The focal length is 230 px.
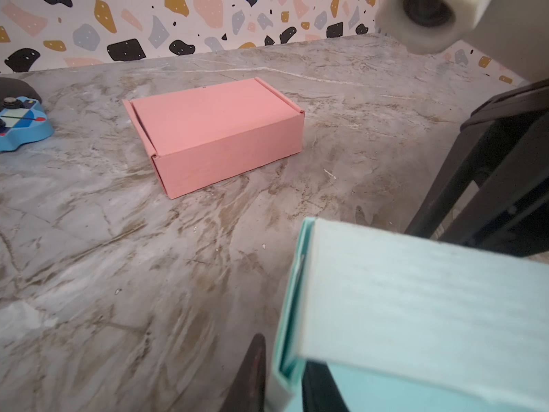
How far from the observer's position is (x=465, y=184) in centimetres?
10.7

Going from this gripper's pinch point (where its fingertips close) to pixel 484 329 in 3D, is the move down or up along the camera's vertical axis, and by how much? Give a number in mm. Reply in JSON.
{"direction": "up", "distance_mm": 31}

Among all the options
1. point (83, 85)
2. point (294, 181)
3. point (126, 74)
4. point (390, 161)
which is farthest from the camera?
point (126, 74)

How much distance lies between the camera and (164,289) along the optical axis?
0.522ft

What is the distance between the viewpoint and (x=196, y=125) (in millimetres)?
218

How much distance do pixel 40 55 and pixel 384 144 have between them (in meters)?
0.553

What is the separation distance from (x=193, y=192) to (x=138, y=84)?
25.4 cm

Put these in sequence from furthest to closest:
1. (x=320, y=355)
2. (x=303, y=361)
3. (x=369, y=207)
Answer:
(x=369, y=207) → (x=303, y=361) → (x=320, y=355)

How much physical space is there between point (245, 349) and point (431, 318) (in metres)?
0.118

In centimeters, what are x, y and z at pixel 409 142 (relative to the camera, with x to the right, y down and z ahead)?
(17.3, -7.5, 29.3)

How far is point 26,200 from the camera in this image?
0.208 meters

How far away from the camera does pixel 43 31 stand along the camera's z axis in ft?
1.282

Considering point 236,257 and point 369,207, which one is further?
point 369,207

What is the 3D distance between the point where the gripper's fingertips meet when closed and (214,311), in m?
0.072

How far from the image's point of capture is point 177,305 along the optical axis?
15.2 centimetres

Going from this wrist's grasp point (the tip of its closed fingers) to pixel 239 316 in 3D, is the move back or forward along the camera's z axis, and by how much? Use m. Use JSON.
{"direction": "forward", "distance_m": 0.057}

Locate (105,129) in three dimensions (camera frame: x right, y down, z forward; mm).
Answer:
(-198, -83, 284)

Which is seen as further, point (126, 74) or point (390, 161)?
point (126, 74)

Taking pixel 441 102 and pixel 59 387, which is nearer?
pixel 59 387

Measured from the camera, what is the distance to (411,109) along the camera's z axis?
356 millimetres

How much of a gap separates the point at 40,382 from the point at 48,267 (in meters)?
0.073

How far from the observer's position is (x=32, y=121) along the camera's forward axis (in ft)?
0.850

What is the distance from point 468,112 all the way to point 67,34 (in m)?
0.653

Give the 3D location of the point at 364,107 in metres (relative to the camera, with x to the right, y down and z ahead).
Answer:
(0.137, -0.138, 0.351)

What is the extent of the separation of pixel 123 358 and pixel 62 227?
12.1cm

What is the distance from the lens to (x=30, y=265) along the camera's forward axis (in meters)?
0.169

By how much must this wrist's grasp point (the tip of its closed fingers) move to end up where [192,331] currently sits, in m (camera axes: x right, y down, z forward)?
(-0.053, 0.018, 0.051)
